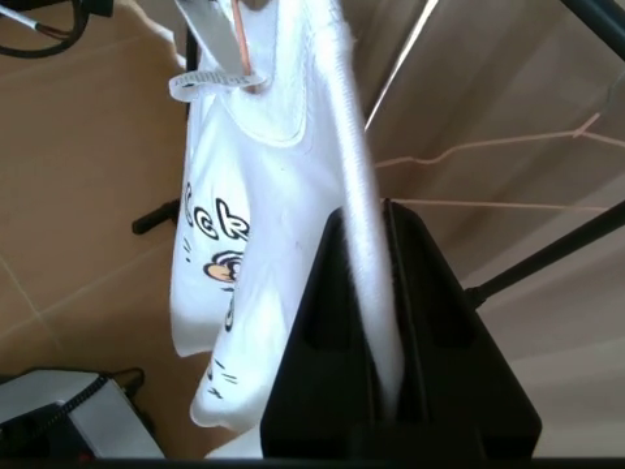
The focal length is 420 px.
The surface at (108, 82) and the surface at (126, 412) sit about 42.7 inches from each other.
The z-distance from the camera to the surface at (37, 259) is 45.7 inches.
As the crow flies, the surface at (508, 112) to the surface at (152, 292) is 40.2 inches.
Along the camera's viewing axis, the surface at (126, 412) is 35.4 inches out.
